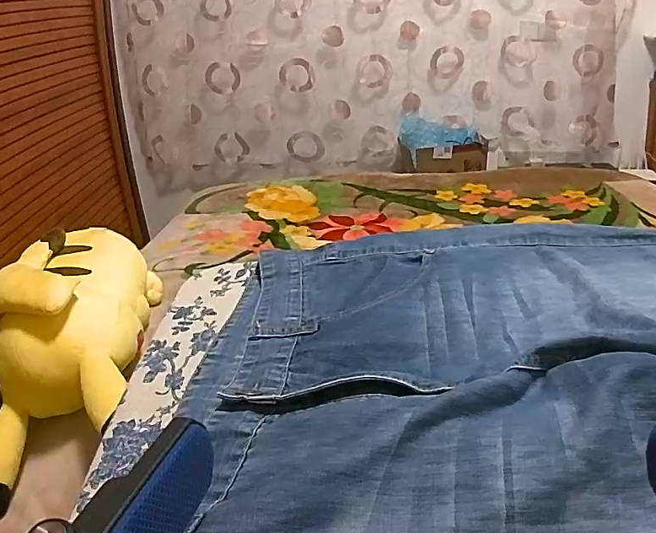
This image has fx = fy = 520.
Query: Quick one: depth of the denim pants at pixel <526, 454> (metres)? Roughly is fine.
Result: 0.23 m
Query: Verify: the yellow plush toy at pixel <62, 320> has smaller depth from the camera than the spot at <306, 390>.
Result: Nope
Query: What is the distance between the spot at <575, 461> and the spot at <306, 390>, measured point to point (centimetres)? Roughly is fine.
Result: 17 cm
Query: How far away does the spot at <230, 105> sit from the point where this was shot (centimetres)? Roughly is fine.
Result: 210 cm
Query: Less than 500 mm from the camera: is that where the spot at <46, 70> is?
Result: Nope
